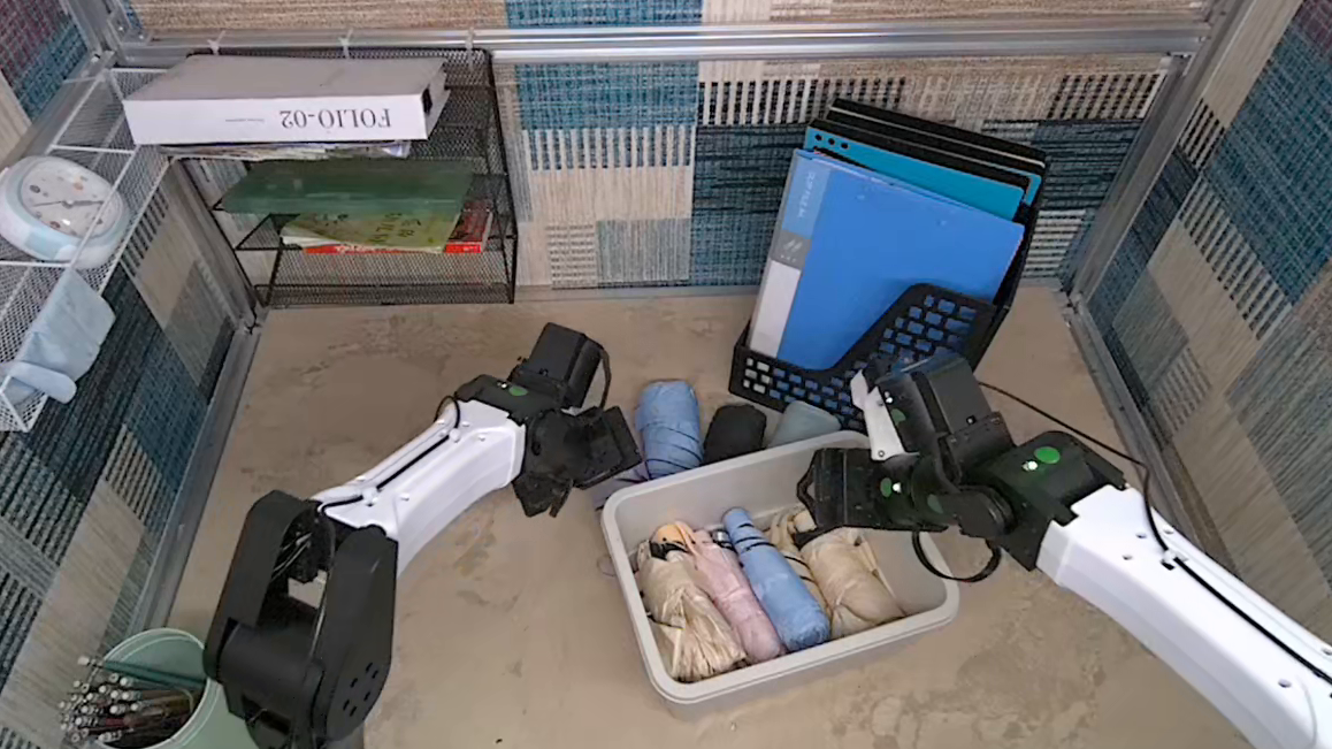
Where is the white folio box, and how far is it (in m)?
(194, 97), 0.811 m
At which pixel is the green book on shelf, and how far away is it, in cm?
(262, 186), 99.4 cm
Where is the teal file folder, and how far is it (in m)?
(1001, 188), 0.897 m
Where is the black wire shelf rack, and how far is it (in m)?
(426, 221), 1.038 m
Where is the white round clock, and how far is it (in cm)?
(71, 211), 77.0 cm
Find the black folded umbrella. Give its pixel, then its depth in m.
(735, 428), 1.063 m
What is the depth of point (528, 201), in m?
1.154
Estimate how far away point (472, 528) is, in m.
1.005
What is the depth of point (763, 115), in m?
1.066
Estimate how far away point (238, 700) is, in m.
0.522
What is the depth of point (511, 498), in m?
0.889
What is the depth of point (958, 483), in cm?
60.0
